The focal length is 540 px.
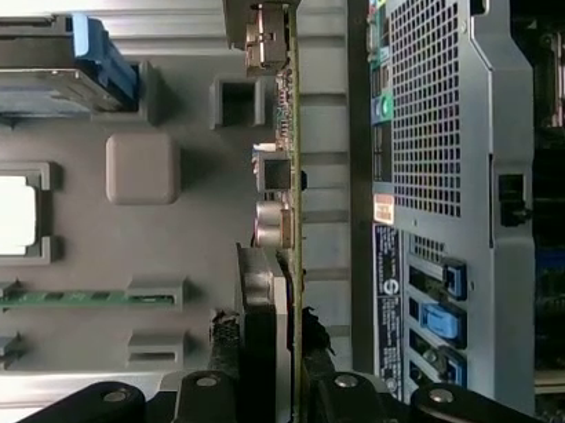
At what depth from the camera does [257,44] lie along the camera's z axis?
0.142 meters

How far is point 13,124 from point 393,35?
24.4 cm

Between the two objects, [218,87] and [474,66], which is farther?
[218,87]

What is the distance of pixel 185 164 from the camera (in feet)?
1.168

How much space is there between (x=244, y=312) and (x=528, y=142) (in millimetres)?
136

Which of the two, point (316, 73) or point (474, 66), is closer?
point (474, 66)

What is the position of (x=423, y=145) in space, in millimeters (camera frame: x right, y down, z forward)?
(70, -33, 275)

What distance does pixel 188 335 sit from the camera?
363mm

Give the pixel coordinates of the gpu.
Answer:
[285, 115]

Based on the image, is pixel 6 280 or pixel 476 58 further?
pixel 6 280

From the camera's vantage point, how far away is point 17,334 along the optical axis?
0.349 m

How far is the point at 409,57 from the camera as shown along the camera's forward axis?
0.289 meters

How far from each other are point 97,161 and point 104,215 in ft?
0.117

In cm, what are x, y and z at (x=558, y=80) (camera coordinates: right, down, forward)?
(18.1, -8.6, 36.3)

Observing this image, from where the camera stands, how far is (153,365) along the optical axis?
34.4 centimetres

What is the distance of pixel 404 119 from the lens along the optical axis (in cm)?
29.9

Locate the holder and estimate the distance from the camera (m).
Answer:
(172, 254), 0.359 m

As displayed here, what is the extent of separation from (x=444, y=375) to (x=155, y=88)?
0.232m

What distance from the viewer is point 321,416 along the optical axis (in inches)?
4.07
